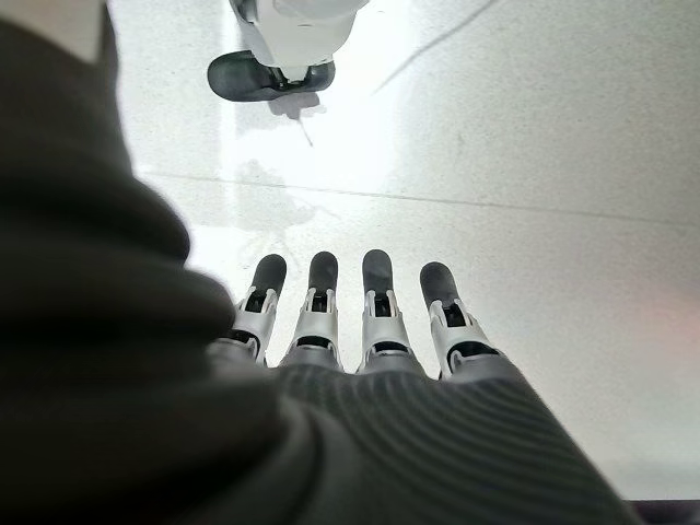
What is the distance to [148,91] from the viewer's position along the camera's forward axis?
49.1 cm

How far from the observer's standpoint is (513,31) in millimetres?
476

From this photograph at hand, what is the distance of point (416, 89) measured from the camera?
507 millimetres

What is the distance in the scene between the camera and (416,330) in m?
0.698

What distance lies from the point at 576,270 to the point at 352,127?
50.9cm

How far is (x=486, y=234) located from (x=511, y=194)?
0.080 meters

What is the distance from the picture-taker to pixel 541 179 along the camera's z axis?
55.8cm

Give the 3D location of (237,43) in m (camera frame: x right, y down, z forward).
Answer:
(-0.123, -0.326, 0.474)

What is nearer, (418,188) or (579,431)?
(418,188)

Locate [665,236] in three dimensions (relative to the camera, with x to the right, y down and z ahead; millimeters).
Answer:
(640, -55, 592)

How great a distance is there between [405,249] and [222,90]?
1.334 ft

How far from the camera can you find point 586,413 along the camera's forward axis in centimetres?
77.6

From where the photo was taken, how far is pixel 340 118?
52.3cm

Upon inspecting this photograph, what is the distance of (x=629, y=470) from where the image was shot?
0.868 meters

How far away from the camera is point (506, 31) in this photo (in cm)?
47.6

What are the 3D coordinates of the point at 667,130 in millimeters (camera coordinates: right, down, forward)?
(570, -223, 518)

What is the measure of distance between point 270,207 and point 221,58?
23.0 centimetres

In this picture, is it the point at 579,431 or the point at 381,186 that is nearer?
the point at 381,186

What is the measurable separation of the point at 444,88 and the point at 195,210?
0.456m

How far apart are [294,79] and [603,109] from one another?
0.491 meters
